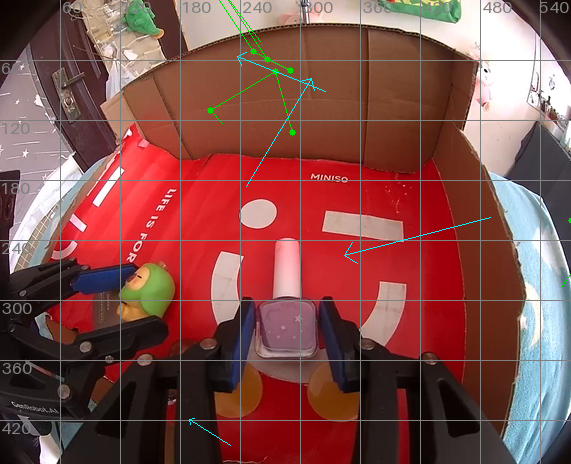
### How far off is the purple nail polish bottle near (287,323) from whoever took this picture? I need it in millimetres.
112

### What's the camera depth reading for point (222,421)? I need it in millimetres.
99

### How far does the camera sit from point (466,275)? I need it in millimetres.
96

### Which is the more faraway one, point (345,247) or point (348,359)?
point (345,247)

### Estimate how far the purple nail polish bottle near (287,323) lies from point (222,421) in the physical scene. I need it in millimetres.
79

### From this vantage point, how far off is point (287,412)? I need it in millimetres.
102

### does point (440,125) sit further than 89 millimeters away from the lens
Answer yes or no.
Yes

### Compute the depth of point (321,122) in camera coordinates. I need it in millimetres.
172

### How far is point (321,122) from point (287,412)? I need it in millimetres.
222

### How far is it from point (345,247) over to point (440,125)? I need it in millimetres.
137

